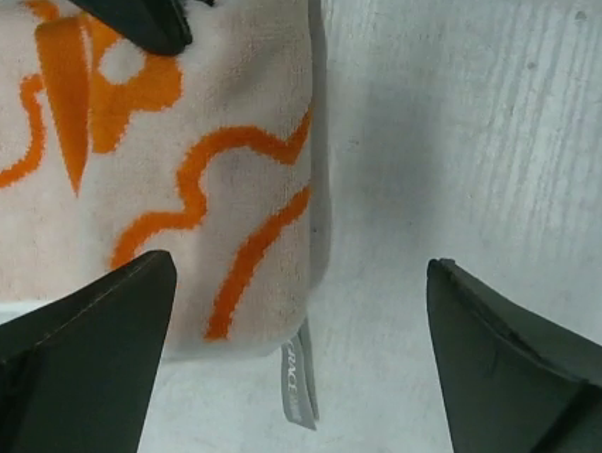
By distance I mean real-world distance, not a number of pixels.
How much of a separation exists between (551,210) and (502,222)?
0.017 metres

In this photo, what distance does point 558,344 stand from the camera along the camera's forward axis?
0.285 ft

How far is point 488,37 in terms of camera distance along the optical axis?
0.580ft

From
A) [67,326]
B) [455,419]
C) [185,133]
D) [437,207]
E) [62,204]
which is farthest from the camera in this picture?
[62,204]

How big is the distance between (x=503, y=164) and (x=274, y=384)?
0.128 metres

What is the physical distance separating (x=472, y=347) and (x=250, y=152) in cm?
9.2

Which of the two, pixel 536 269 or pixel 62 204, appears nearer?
pixel 536 269

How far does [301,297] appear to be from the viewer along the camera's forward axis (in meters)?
0.187

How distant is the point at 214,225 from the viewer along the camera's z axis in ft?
0.563

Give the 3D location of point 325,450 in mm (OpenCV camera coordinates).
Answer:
(11, 97, 244)

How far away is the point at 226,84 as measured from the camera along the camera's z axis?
0.160 m

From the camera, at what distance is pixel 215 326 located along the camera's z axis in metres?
0.177

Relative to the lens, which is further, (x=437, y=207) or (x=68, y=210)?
(x=68, y=210)

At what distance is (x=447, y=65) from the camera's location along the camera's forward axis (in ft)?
0.597

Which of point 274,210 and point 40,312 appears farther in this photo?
point 274,210

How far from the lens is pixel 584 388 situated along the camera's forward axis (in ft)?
0.216

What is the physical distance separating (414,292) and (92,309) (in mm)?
136

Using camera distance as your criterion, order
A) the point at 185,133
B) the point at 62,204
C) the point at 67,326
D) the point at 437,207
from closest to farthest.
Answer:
the point at 67,326 < the point at 185,133 < the point at 437,207 < the point at 62,204

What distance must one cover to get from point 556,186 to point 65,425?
6.52 inches

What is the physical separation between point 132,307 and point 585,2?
160 millimetres

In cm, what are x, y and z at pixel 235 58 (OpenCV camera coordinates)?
(-1.9, -4.8, 15.9)

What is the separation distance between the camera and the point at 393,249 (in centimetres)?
20.7

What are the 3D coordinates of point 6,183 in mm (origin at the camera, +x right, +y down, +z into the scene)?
(-117, -17, 223)
